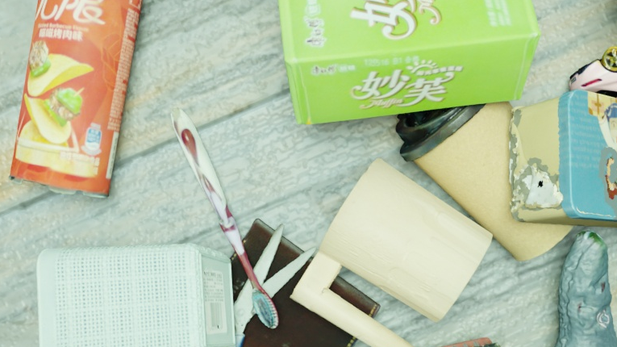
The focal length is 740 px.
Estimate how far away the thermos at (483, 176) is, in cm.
56.0
